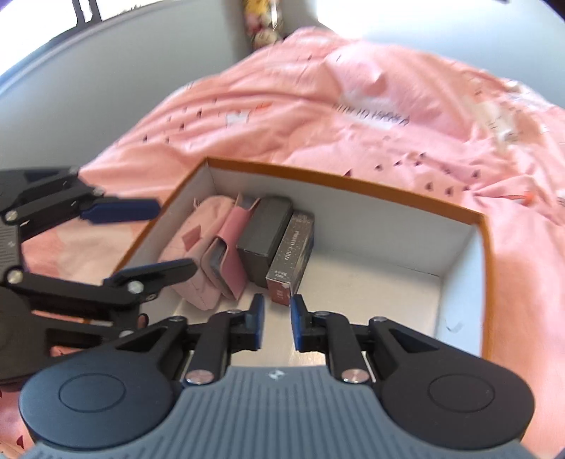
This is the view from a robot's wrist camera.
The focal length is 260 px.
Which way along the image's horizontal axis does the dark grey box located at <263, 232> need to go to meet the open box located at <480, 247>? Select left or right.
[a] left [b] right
b
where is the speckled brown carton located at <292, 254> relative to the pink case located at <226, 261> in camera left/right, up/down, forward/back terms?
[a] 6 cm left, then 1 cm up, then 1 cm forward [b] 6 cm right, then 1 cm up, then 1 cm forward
b
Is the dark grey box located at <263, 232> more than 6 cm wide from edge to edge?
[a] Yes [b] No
b
